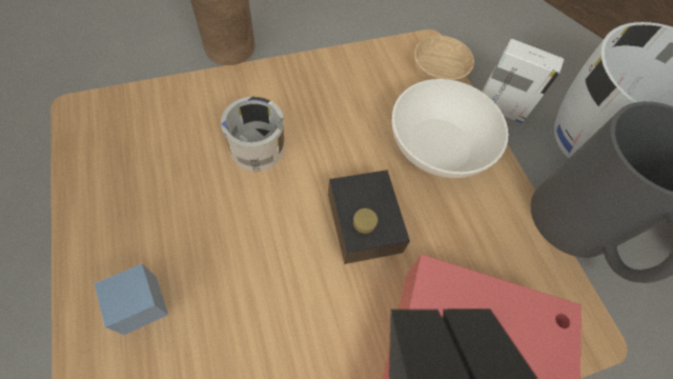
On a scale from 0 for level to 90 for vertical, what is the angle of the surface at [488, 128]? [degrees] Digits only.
57
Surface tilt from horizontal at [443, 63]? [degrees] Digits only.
0
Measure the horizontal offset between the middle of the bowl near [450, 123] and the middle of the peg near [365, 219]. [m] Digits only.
0.126
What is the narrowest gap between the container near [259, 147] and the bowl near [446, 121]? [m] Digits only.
0.096
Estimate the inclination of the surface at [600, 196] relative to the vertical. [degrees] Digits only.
0
